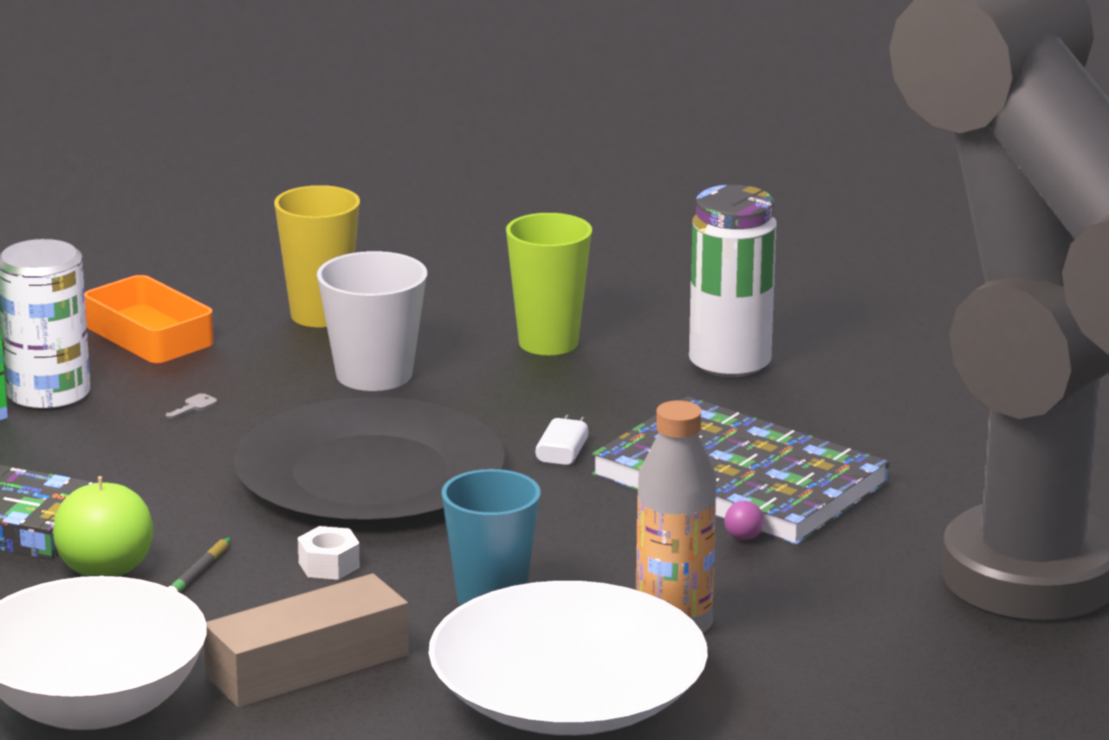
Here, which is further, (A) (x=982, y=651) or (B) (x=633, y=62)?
(B) (x=633, y=62)

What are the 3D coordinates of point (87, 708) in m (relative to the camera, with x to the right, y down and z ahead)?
(-0.298, 0.216, 2.035)

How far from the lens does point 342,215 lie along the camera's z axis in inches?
102.98

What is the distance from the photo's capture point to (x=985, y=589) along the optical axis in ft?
7.280

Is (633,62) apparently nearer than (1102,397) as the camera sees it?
No

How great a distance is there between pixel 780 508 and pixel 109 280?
27.97 inches

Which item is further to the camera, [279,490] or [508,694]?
[279,490]

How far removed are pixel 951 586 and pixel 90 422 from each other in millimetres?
698

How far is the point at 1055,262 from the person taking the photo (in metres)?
2.140

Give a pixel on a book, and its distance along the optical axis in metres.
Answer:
[762, 470], 2.387 metres

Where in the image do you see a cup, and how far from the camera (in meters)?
(314, 242), 2.619 meters

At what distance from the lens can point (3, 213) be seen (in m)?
2.882

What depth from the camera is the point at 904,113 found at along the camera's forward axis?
312.2 cm

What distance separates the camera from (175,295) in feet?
8.709

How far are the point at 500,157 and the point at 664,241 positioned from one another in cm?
25.1

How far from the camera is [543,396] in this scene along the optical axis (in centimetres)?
254.2

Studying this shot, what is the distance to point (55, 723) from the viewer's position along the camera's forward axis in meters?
2.057

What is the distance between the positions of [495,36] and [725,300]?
0.857 m

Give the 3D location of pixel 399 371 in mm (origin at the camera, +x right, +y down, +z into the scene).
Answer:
(-124, 1, 2550)
